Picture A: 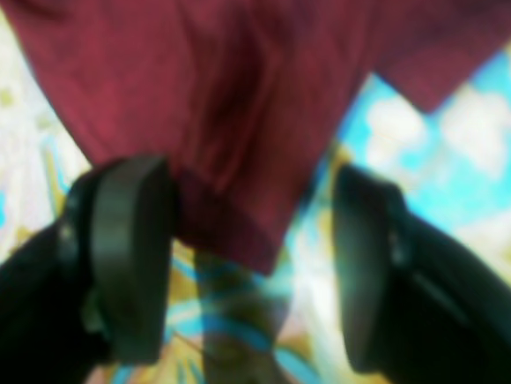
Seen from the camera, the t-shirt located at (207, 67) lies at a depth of 0.136m.
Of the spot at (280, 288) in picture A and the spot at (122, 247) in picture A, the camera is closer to the spot at (122, 247) in picture A.
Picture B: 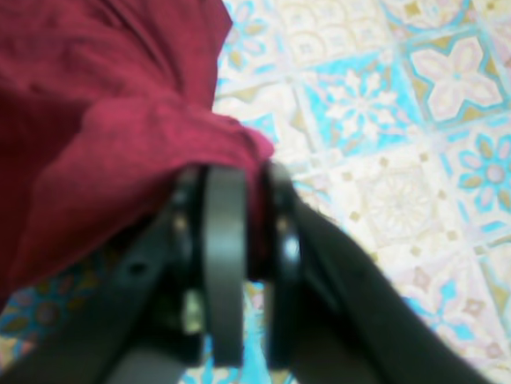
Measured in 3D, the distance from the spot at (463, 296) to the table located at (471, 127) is 0.141m.
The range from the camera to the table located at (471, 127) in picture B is 0.408m.
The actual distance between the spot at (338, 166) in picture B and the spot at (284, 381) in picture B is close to 0.166m.
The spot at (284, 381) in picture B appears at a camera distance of 0.326m.
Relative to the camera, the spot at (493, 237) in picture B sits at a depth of 0.379m.
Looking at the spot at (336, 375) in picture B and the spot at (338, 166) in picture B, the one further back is the spot at (338, 166) in picture B.
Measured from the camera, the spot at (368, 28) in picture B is 0.426m away.
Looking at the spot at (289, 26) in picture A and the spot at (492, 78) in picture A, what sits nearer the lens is the spot at (492, 78) in picture A.
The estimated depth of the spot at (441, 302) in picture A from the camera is 0.073m.
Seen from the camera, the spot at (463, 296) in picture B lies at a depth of 0.361m.
